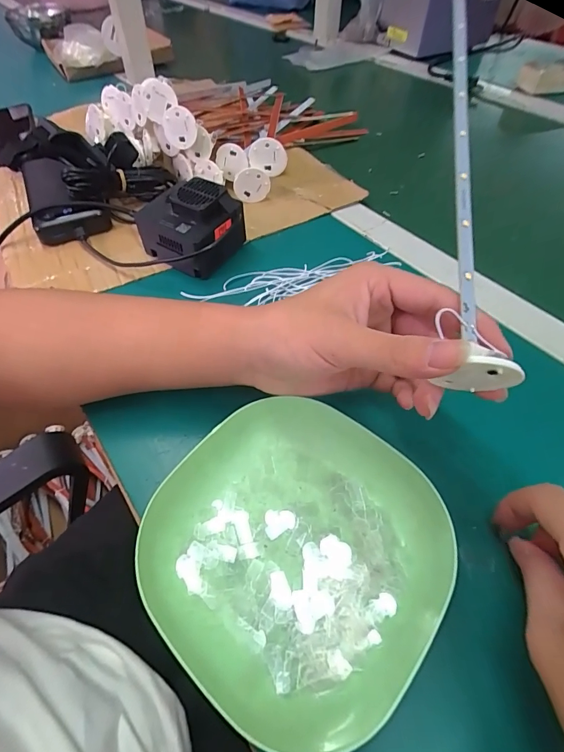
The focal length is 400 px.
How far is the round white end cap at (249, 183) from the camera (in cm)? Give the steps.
Endpoints: (232, 185), (270, 185)
Physical size ≈ 4.1 cm
Size in pixels = 270 - 232 = 38 px
Distance = focal length * physical size / size in pixels = 400 * 4.1 / 38 = 43.2 cm
